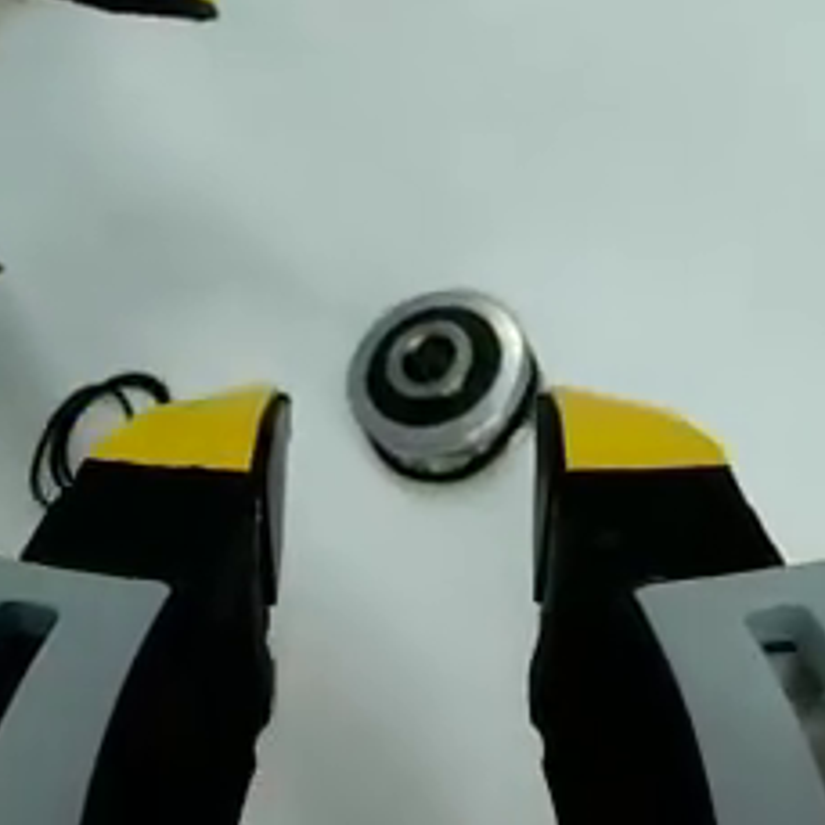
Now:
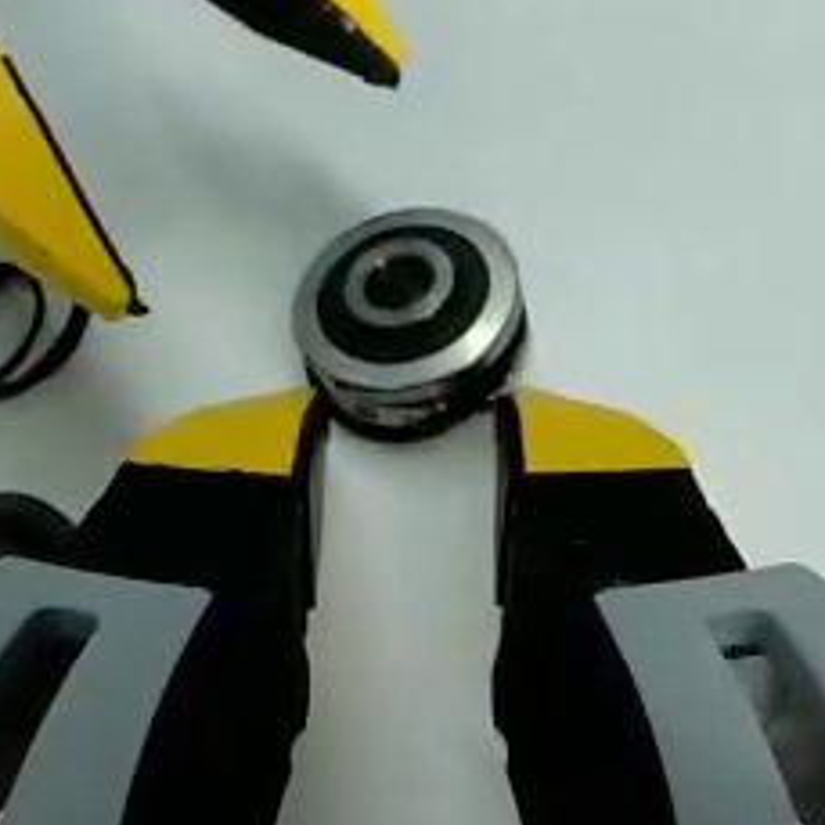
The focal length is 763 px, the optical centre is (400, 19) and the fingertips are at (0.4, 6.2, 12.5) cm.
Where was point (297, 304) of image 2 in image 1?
[349, 382]
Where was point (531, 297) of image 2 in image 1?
[538, 347]
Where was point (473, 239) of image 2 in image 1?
[484, 313]
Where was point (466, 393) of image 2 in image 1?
[496, 439]
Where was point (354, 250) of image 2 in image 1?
[391, 334]
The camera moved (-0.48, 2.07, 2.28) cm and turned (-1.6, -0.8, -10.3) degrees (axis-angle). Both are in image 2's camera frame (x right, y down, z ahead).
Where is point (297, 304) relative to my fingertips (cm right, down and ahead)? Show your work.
Same point in image 1: (349, 382)
Lens distortion: too large to triangulate
Estimated depth ≈ 13.4 cm
Right of the camera ≈ -1.9 cm
Down from the camera ≈ 5.3 cm
From the fingertips = (right, down, depth) - fingertips = (-1.9, 5.3, 13.4) - (0.4, 6.2, 12.5) = (-2.3, -0.9, 0.9) cm
Between the fingers? maybe
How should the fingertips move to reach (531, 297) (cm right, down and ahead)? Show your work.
Same point in image 1: (538, 347)
Lens distortion: too large to triangulate
Estimated depth ≈ 14.5 cm
Right of the camera ≈ 2.6 cm
Down from the camera ≈ 5.6 cm
From the fingertips = (right, down, depth) - fingertips = (2.6, 5.6, 14.5) - (0.4, 6.2, 12.5) = (2.2, -0.6, 2.0) cm
Between the fingers? no
